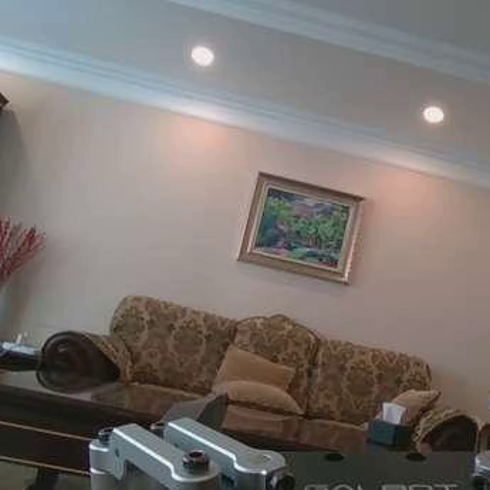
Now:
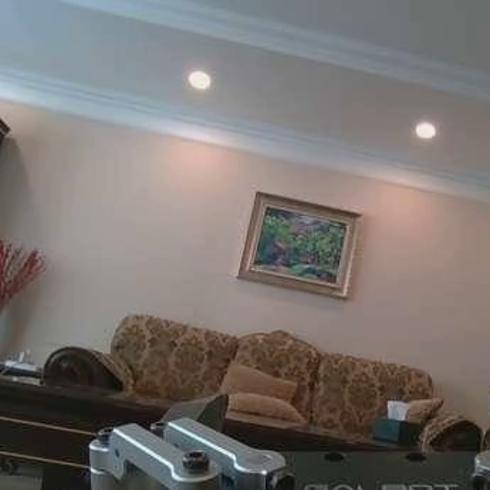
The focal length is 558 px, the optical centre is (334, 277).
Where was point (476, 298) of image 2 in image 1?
[478, 287]
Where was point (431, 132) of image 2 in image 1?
[439, 116]
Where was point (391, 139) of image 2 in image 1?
[398, 122]
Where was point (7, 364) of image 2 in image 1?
[5, 346]
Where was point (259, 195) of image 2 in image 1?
[261, 175]
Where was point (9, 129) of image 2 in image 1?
[7, 101]
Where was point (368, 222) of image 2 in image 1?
[372, 206]
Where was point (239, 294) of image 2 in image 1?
[239, 277]
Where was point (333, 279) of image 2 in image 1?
[334, 263]
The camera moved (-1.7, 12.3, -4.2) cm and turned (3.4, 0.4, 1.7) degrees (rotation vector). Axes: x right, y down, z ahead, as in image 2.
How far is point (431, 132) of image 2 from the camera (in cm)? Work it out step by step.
Match in image 1: (439, 116)
Lens distortion: small
Corrected for the turn = (439, 116) rotated by (-3.4, -0.4, -1.7) degrees = (429, 149)
Parallax in y = 149 − 132 = 17 px
Pixels from centre = 149 − 277 = -128 px
Depth = (focal length × move down − pixels from centre × move ahead) / parallax = (558 × 12.3 − (-128) × (-4.2)) / 17 = (6863.4 − 537.6) / 17 = 6325.8 / 17 = 372.1 cm
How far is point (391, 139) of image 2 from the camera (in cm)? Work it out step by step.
Match in image 1: (398, 122)
Lens distortion: small
Corrected for the turn = (398, 122) rotated by (-3.4, -0.4, -1.7) degrees = (389, 155)
Parallax in y = 155 − 139 = 16 px
Pixels from centre = 155 − 277 = -122 px
Depth = (focal length × move down − pixels from centre × move ahead) / parallax = (558 × 12.3 − (-122) × (-4.2)) / 16 = (6863.4 − 512.4) / 16 = 6351 / 16 = 396.9 cm
